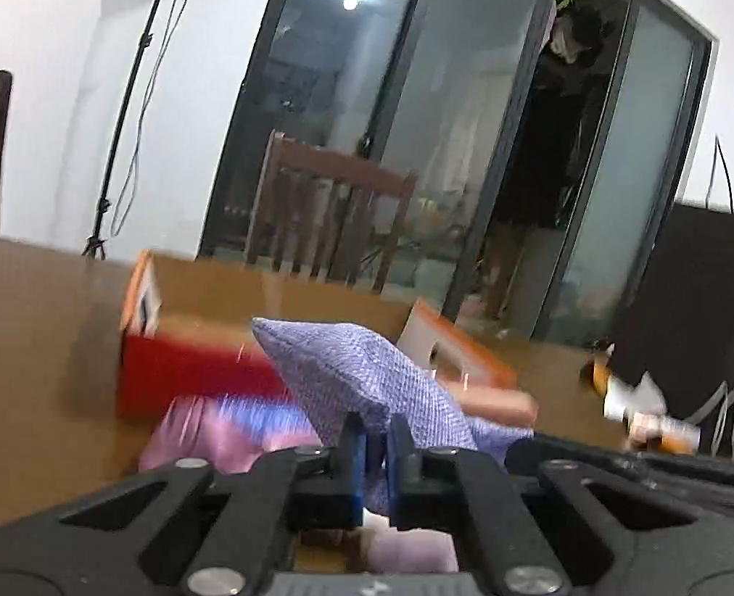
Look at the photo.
Which lies at a shorter distance from the camera: pixel (642, 501) or pixel (400, 19)?
pixel (642, 501)
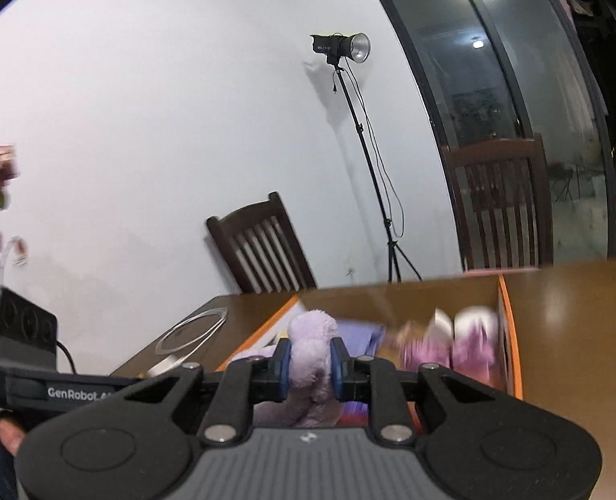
Which lies at a shorter distance from the camera: pixel (307, 237) or pixel (105, 127)?
pixel (105, 127)
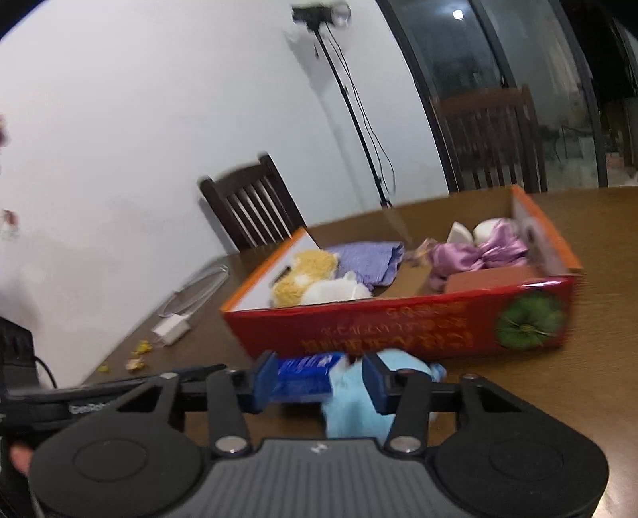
Which lies at a shorter distance from the camera: pixel (167, 210) or pixel (276, 85)?
pixel (167, 210)
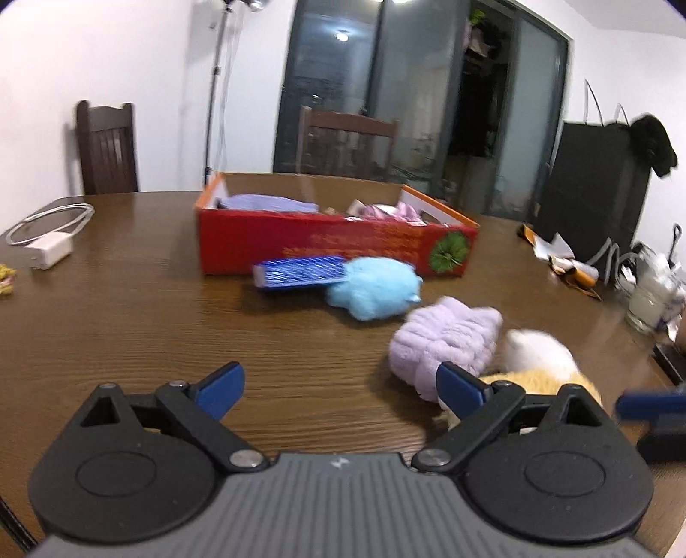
Which lies at a shorter distance from the camera: pixel (585, 109) or pixel (294, 208)?
pixel (294, 208)
